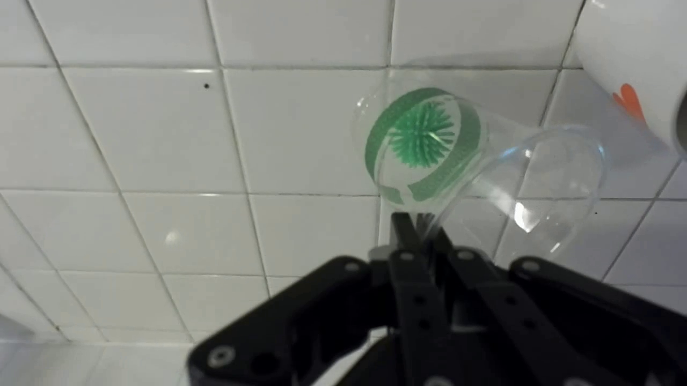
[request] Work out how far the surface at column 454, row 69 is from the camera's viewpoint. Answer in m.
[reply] Depth: 0.263 meters.
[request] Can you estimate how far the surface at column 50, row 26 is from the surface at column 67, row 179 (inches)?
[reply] Close to 5.4 inches.
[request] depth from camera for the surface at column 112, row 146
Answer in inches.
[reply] Looks like 12.3 inches.
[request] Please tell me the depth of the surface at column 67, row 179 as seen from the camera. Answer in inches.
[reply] Approximately 13.4 inches.
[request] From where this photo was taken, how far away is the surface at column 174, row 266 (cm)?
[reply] It's about 41.2 centimeters away.
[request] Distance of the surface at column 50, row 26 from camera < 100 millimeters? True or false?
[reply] false
